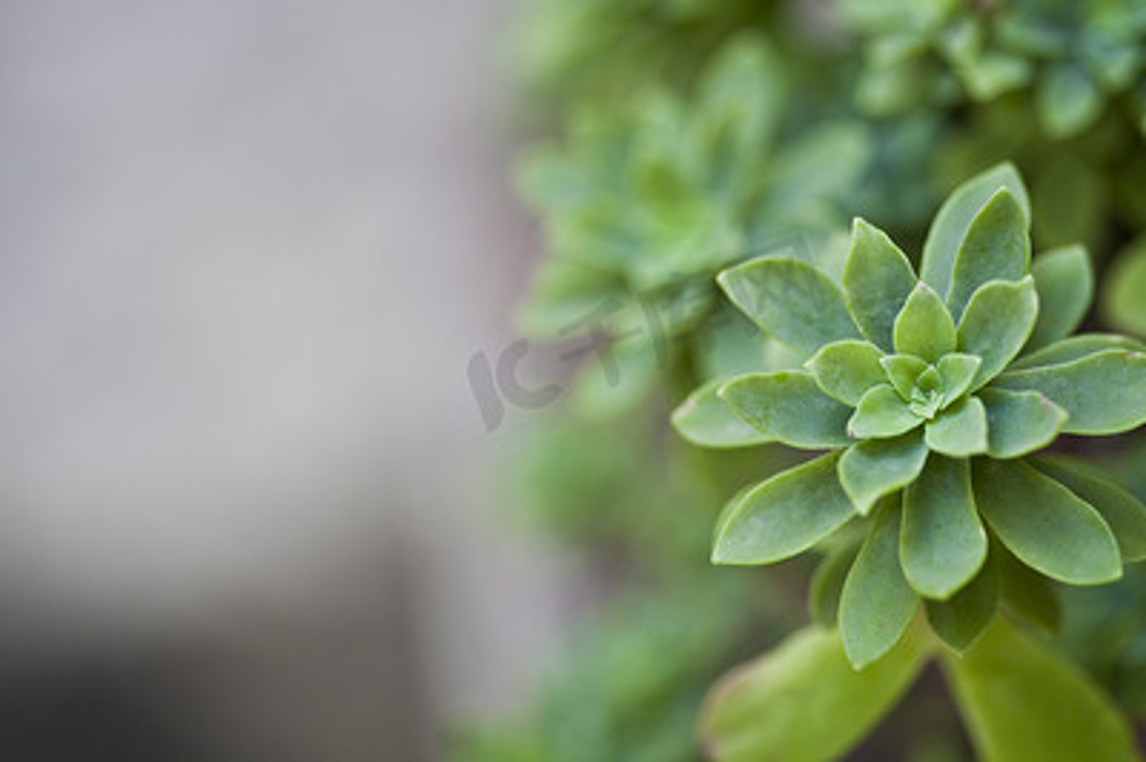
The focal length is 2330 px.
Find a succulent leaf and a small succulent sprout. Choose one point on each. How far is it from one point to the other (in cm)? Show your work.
Succulent leaf: pixel (783, 514), depth: about 27.8 cm
Small succulent sprout: pixel (932, 425), depth: about 27.4 cm
Offset across the image: about 2.0 cm
Depth offset = 27.8 - 27.4 = 0.4 cm
Straight-line distance = sqrt(offset across the image^2 + depth offset^2) = sqrt(2.0^2 + 0.4^2) = 2.0 cm
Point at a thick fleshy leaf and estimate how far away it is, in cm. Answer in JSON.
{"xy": [1104, 388], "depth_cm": 27.1}
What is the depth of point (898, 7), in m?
0.346
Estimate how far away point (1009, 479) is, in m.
0.278
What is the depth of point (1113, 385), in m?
0.271
